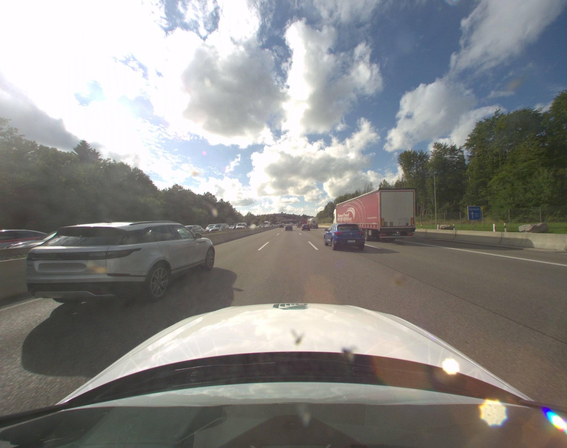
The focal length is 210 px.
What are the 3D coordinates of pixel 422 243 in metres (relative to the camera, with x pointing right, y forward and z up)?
(9.32, 14.64, -1.44)

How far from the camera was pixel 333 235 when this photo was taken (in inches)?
419

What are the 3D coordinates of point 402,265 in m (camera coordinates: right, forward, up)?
(4.00, 7.40, -1.47)

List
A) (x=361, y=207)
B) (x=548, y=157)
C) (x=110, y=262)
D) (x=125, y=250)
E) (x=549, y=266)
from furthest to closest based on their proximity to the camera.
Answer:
(x=548, y=157), (x=361, y=207), (x=549, y=266), (x=125, y=250), (x=110, y=262)

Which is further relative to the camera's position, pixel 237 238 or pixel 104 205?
pixel 104 205

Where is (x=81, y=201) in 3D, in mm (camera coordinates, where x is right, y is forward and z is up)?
(-33755, 34718, 3376)

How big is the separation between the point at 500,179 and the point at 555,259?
53663 millimetres

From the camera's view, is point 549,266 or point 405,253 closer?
point 549,266

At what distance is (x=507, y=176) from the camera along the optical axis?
4322 centimetres

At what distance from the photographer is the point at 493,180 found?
4431 centimetres

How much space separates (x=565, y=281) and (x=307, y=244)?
38.0 ft

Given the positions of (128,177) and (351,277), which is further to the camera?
(128,177)

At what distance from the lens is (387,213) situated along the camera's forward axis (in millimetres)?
13848

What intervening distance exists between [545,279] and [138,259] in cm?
931

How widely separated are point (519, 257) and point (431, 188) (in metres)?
66.0

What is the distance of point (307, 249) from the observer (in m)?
12.7

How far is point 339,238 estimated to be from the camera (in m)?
10.5

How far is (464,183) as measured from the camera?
62.6 m

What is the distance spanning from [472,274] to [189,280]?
7841 mm

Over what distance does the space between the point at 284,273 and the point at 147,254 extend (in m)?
3.73

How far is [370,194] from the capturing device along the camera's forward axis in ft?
54.6

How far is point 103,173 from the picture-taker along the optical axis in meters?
42.5

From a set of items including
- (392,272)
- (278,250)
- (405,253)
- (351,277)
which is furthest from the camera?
(278,250)
